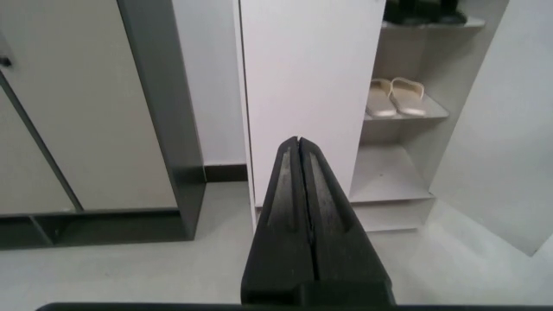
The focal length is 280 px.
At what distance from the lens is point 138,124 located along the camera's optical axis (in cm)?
56.7

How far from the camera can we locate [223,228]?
840 mm

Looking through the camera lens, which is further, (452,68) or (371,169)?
(371,169)

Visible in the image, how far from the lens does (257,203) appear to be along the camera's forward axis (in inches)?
27.90

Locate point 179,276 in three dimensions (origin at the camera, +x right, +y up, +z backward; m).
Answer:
(-0.238, -0.299, -0.739)

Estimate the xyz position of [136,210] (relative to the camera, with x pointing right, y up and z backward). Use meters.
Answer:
(-0.334, -0.125, -0.710)

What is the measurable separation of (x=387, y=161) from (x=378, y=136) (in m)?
0.10

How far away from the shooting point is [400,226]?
0.81 m

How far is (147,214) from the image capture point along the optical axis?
2.677 feet

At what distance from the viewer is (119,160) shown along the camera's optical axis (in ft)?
2.03

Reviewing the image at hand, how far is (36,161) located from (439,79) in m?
0.92

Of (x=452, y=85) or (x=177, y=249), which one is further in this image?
(x=177, y=249)

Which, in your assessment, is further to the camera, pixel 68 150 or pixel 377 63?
pixel 377 63

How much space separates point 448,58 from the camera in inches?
25.89

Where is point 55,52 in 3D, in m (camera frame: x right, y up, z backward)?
(-0.359, 0.177, -0.484)

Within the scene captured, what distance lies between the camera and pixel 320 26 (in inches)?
18.81

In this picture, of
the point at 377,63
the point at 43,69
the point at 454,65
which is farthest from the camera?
the point at 377,63

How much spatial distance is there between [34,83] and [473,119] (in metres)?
0.83

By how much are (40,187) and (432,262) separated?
96.9 centimetres

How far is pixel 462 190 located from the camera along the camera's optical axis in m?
0.66

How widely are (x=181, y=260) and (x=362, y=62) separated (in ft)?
2.12

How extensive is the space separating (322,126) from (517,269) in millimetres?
655

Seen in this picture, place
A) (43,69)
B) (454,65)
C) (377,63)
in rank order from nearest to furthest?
(43,69), (454,65), (377,63)
